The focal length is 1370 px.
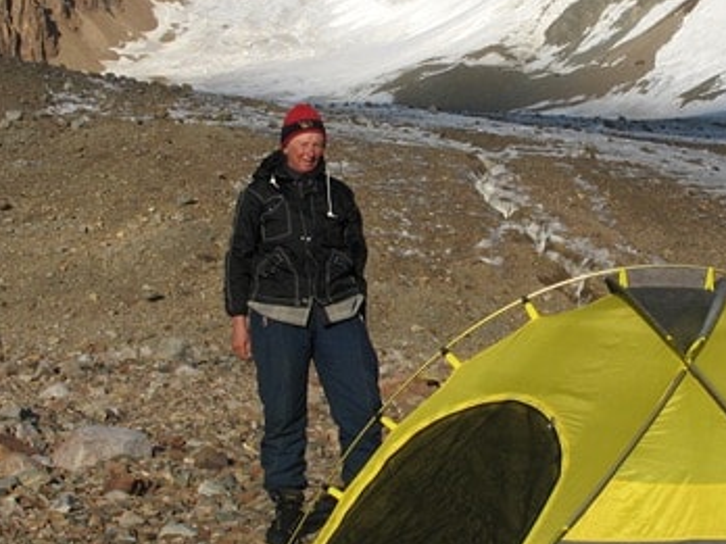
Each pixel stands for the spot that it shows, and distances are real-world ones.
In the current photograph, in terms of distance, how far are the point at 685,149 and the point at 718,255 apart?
1302 cm

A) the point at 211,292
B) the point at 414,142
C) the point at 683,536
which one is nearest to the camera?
the point at 683,536

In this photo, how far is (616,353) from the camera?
7.40 meters

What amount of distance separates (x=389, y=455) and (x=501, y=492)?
85cm

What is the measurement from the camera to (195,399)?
11546 millimetres

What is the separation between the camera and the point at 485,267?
16941mm

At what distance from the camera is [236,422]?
10.8m

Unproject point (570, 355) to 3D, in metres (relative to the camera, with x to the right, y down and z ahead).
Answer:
(1.14, 0.46, 7.53)

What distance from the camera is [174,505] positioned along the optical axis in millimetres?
8628

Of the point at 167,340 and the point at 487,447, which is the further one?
the point at 167,340

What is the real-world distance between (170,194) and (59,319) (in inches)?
159

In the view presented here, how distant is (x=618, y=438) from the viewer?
688cm

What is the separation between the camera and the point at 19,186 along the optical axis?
62.3ft

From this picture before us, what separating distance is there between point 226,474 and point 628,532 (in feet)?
11.3

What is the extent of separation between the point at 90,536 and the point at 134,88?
752 inches

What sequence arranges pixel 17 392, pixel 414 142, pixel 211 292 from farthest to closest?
pixel 414 142
pixel 211 292
pixel 17 392

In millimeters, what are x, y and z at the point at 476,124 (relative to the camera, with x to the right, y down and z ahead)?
(2867, -3739, 34451)

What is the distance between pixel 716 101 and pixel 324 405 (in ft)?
217

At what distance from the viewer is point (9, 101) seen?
22.8m

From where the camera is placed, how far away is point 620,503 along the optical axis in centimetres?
671

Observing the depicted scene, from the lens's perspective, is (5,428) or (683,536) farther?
(5,428)

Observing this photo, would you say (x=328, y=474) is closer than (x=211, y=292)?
Yes

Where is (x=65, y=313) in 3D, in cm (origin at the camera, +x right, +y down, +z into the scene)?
(-309, 43, 1481)
